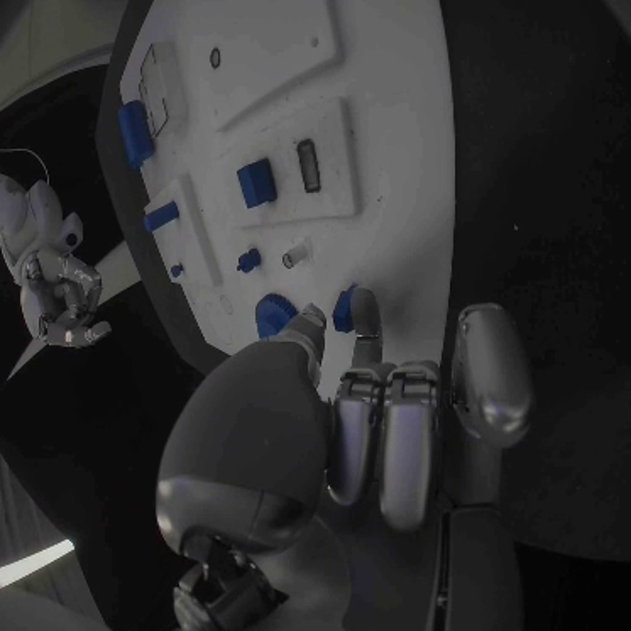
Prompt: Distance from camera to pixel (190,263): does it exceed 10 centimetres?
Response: Yes.

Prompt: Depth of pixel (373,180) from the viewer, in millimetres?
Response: Pixel (373,180) is at a depth of 112 millimetres.

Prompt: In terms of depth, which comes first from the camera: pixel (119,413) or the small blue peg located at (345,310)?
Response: Between pixel (119,413) and the small blue peg located at (345,310), the lens is nearest to the small blue peg located at (345,310).

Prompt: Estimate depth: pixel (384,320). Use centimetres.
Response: Pixel (384,320) is at a depth of 15 centimetres.

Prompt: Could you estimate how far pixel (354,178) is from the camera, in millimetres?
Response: Looking through the camera, pixel (354,178) is about 114 millimetres away.

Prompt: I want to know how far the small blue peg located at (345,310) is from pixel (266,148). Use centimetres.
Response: distance from the small blue peg located at (345,310) to pixel (266,148) is roughly 10 centimetres

